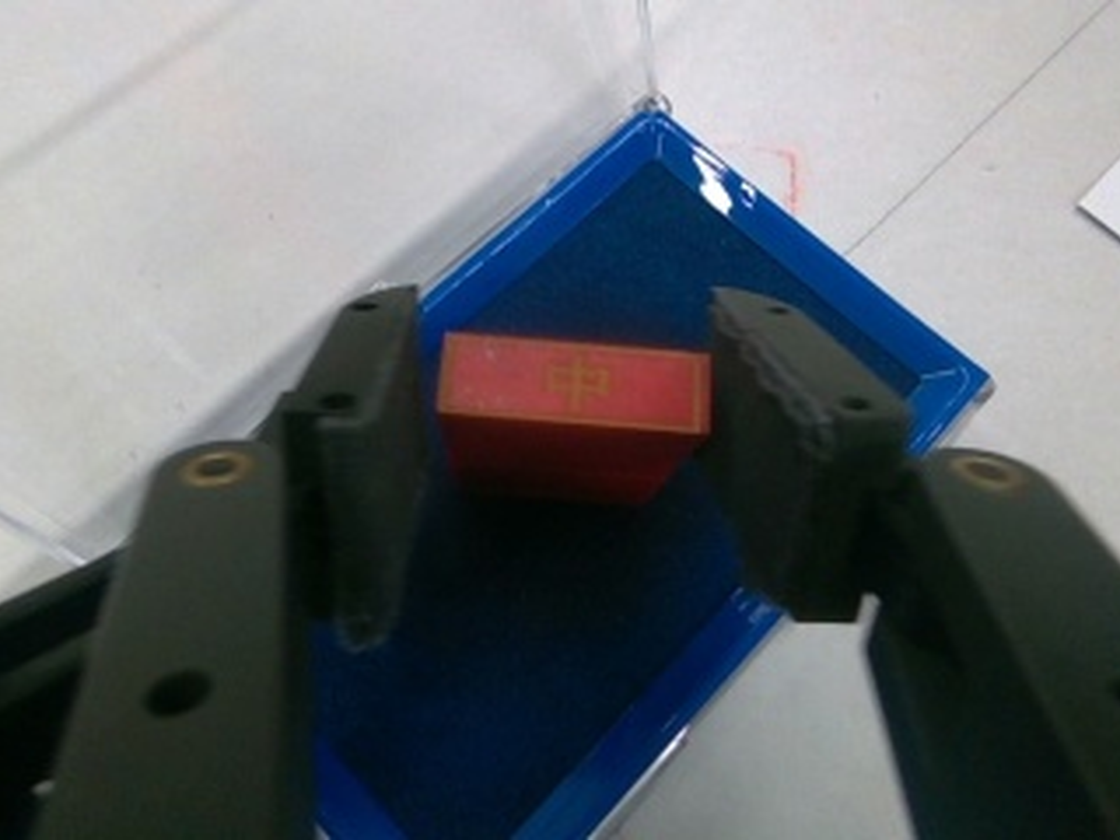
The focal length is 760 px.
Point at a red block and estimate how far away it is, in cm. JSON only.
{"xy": [568, 411], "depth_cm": 9.7}
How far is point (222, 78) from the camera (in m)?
0.175
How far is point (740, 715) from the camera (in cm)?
13.2
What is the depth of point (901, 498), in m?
0.073
